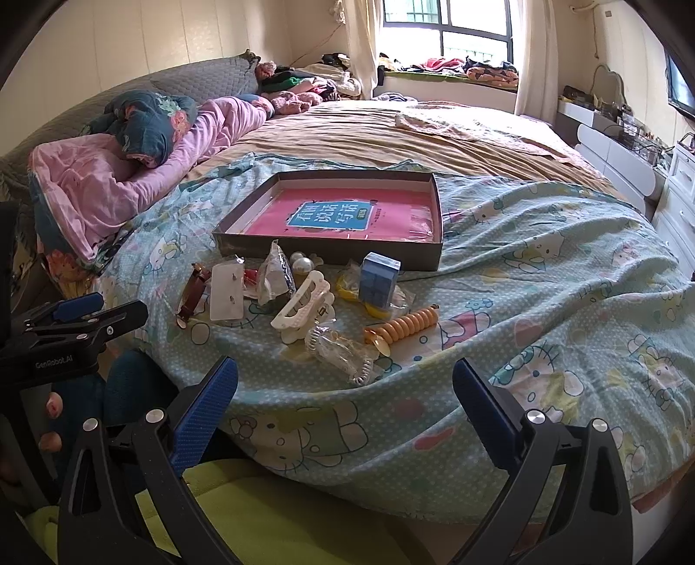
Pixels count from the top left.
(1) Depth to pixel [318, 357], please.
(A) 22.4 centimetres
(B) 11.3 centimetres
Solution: (A)
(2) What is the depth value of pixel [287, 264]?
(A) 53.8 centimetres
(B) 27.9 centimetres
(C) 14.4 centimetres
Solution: (B)
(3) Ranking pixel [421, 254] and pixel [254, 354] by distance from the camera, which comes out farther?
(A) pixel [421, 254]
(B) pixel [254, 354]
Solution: (A)
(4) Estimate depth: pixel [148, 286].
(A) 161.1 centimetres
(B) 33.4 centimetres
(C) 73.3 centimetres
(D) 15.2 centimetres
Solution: (B)
